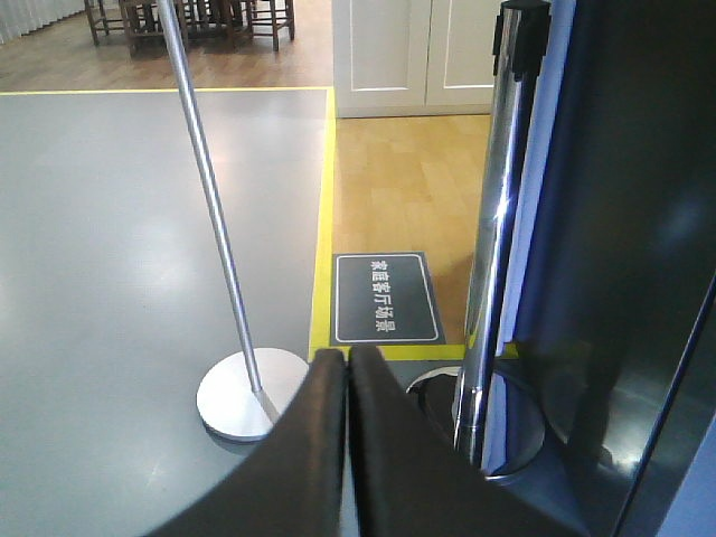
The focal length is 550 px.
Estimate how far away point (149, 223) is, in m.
2.025
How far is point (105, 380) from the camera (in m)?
1.362
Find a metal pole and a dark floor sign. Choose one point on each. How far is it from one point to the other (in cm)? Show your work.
Metal pole: at (168, 17), depth ≈ 82.0 cm
Dark floor sign: at (384, 301), depth ≈ 158.9 cm
Gap across the image ≈ 62.5 cm
Depth gap = 158.9 − 82.0 = 76.9 cm
Distance = √(gap across the image² + depth gap²) = √(62.5² + 76.9²) = 99.1 cm
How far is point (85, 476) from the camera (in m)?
1.136
